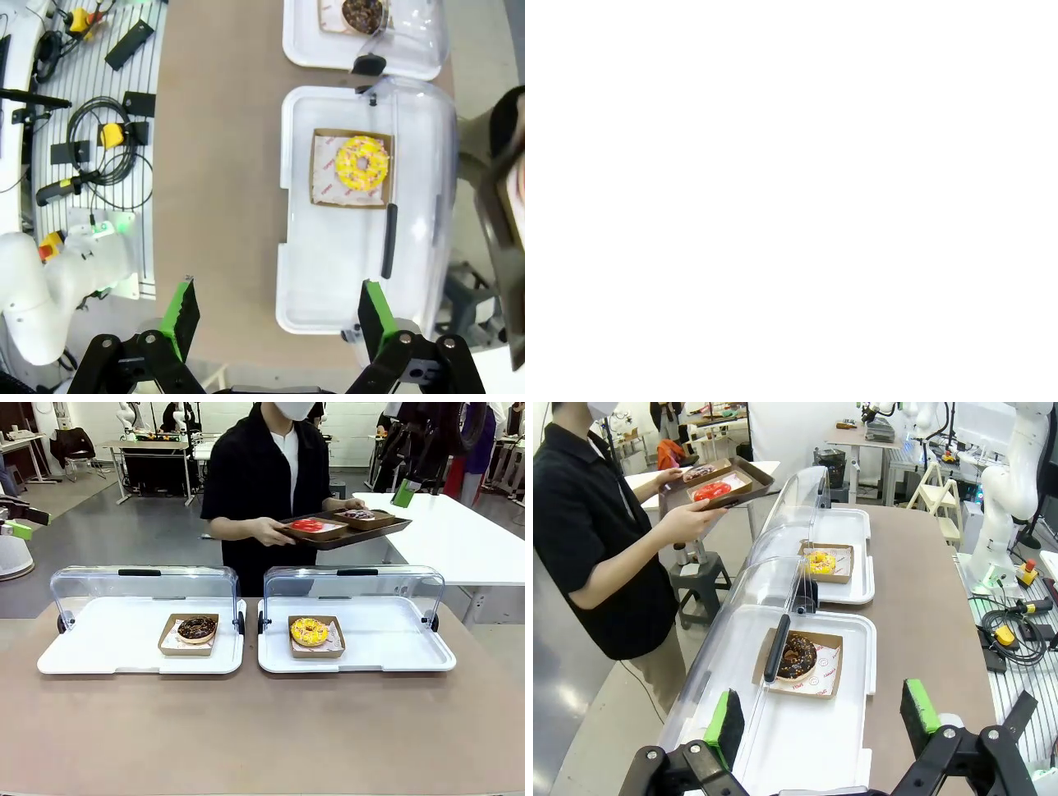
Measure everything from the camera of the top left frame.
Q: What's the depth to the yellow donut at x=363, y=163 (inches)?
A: 19.2
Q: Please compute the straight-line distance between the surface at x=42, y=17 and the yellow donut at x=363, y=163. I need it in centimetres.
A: 101.4
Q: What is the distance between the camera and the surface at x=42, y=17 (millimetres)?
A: 606
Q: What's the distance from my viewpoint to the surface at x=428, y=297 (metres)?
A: 0.521
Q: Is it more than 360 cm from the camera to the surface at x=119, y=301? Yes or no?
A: No
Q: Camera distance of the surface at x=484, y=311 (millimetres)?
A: 1012
